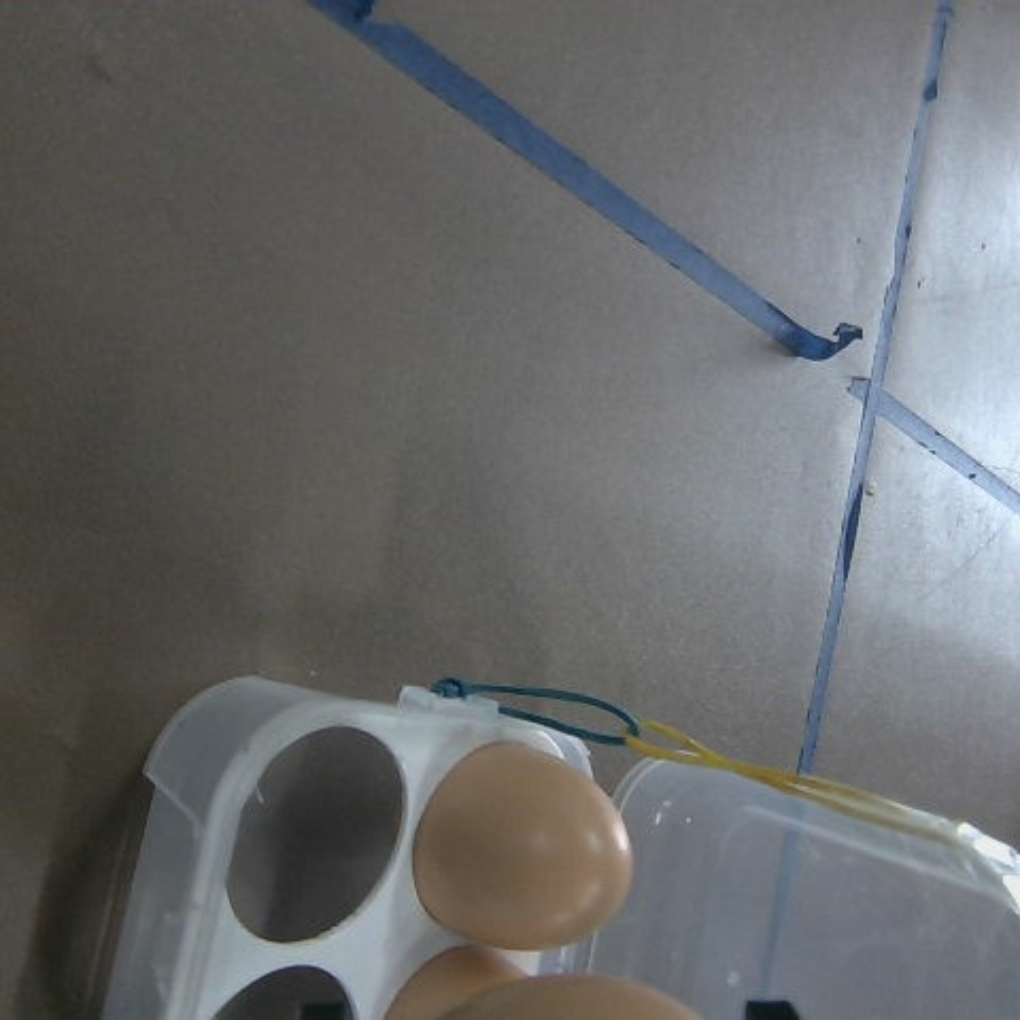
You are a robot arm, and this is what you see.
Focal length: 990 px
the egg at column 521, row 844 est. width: 46 mm.
